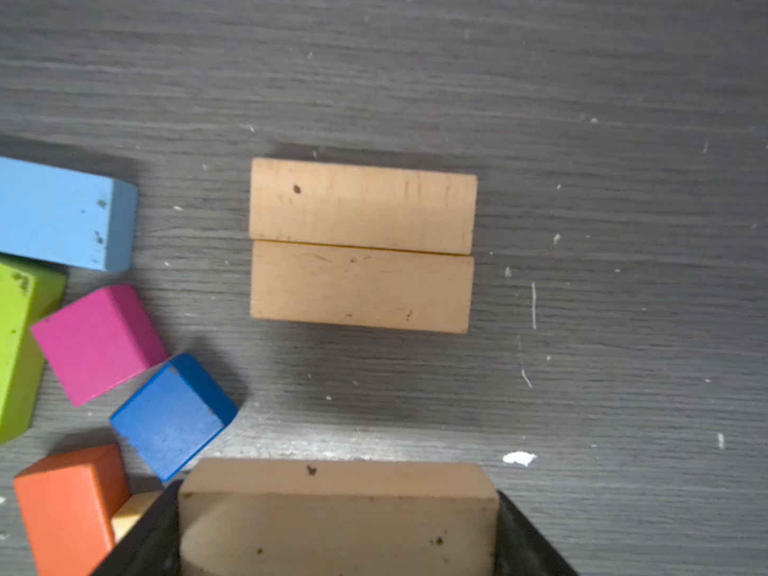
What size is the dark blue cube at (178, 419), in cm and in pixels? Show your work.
Actual span ≈ 2.9 cm
Opposite edges: (144, 384), (204, 447)
Span in the image = √((204 - 144)² + (447 - 384)²) = 87 px
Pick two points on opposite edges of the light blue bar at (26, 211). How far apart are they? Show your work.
Actual span ≈ 2.9 cm
Opposite edges: (18, 255), (35, 163)
Span in the image = √((35 - 18)² + (255 - 163)²) = 94 px
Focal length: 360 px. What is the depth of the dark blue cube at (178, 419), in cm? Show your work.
Distance = focal length × actual span / span in the image = 360 × 2.9 / 87 = 12.0 cm
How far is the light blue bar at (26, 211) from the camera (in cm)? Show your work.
Distance = focal length × actual span / span in the image = 360 × 2.9 / 94 = 11.1 cm
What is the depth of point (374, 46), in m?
0.124
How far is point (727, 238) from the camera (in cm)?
13.0
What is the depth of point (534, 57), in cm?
12.4
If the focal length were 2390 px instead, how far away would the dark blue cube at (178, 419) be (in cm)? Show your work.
Distance = focal length × actual span / span in the image = 2390 × 2.9 / 87 = 79.7 cm
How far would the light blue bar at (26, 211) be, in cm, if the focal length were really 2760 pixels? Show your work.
Distance = focal length × actual span / span in the image = 2760 × 2.9 / 94 = 85.1 cm
